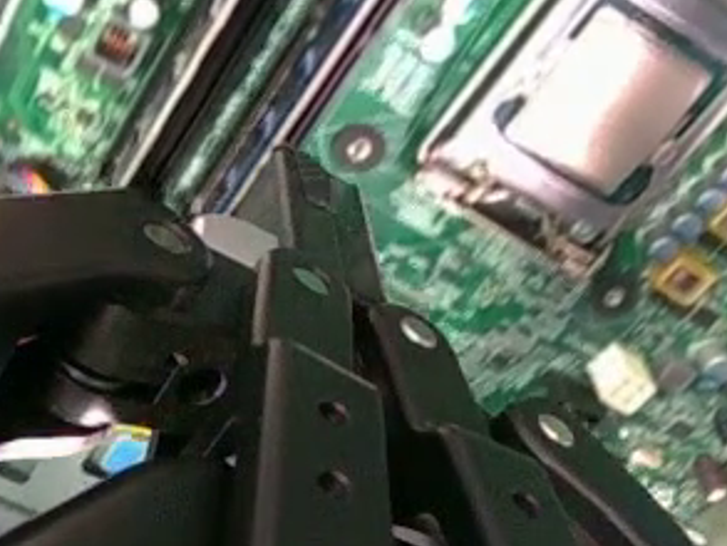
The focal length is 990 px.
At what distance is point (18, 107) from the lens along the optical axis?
213 mm

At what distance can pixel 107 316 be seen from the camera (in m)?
0.107

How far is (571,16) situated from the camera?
207 millimetres

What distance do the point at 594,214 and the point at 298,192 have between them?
9.8 cm

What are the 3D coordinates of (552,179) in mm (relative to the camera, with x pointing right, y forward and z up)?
(41, 227, 21)

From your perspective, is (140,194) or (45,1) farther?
(45,1)

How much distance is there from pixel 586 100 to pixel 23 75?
12.2 centimetres

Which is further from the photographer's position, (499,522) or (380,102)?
(380,102)

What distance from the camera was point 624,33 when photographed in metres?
0.209

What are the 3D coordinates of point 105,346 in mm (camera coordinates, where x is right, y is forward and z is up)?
(-29, 107, -8)

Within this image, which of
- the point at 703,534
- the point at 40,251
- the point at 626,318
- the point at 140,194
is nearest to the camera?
the point at 40,251

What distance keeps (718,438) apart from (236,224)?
181mm

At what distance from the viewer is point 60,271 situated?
101 mm

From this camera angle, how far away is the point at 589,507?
0.117 meters

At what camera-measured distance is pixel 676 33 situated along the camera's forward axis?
21.0 centimetres

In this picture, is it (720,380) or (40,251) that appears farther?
(720,380)

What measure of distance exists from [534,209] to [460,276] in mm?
25

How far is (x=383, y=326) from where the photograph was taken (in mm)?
132

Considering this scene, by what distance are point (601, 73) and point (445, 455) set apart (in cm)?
13.1

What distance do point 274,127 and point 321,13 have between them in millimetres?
27

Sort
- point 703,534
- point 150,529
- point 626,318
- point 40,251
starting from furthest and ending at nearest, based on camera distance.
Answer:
point 703,534 > point 626,318 > point 40,251 > point 150,529

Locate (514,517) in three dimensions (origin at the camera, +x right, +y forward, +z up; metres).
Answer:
(0.014, 0.095, -0.023)

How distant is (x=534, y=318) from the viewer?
253 mm
